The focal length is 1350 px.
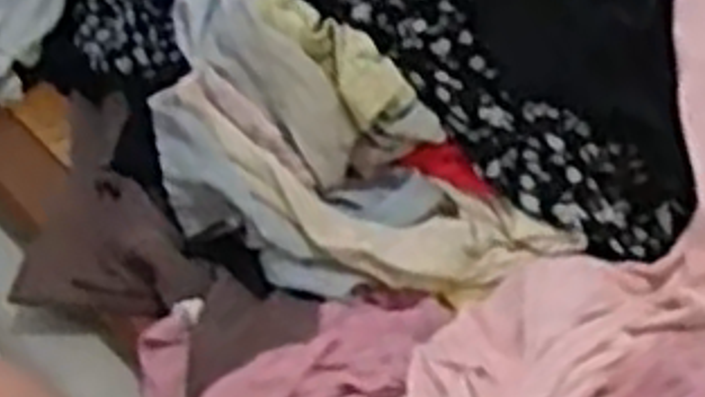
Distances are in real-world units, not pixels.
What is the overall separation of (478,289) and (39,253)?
0.931 ft

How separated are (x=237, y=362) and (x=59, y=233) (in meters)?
0.185

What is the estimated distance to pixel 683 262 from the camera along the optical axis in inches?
31.20

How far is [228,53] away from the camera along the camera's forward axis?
815 mm

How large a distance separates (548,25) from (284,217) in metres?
0.191

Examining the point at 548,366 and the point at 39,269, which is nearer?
the point at 548,366

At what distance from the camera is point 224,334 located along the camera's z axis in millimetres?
762

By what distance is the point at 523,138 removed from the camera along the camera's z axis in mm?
786

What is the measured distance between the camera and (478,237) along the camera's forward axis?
0.783 m

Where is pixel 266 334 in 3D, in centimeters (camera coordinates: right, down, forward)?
(-4.8, 7.6, 75.0)

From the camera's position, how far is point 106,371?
844 mm

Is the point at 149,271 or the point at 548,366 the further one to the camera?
the point at 149,271

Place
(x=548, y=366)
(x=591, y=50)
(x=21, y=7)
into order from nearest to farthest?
(x=548, y=366) < (x=591, y=50) < (x=21, y=7)

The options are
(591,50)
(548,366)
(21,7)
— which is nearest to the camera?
(548,366)

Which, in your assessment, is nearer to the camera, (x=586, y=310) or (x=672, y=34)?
(x=586, y=310)

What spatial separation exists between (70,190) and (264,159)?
177 millimetres

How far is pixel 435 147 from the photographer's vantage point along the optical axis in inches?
32.00

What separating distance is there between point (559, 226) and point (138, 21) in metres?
0.343

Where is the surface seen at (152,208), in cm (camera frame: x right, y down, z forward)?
(-12.6, 0.6, 84.4)

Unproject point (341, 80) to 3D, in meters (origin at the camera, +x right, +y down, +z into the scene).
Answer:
(-0.007, -0.068, 0.774)

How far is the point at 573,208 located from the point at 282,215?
169mm

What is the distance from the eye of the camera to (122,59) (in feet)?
3.074

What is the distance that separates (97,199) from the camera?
87.2cm
